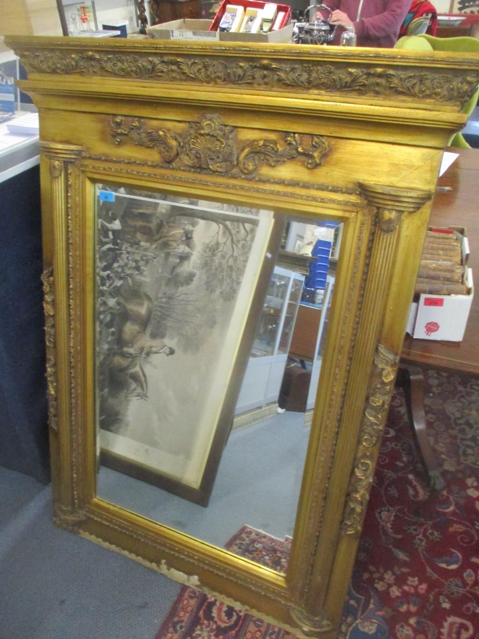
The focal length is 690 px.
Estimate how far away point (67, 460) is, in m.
2.109
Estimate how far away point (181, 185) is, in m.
1.729
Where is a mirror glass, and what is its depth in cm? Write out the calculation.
Pixel: (209, 363)
Edges: (200, 200), (219, 545)
Span in pixels = sqrt((219 - 200)**2 + (545 - 200)**2) = 346 px
True span ~ 96.5 cm
Depth = focal length * true span / span in pixels = 690 * 96.5 / 346 = 192.4 cm
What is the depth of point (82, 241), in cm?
187.4
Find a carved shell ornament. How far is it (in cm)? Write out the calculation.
Pixel: (217, 145)
Edges: (112, 134), (322, 157)
Span in pixels = sqrt((322 - 112)**2 + (157 - 134)**2) = 211 px
True span ~ 50.5 cm
Depth = focal length * true span / span in pixels = 690 * 50.5 / 211 = 165.1 cm
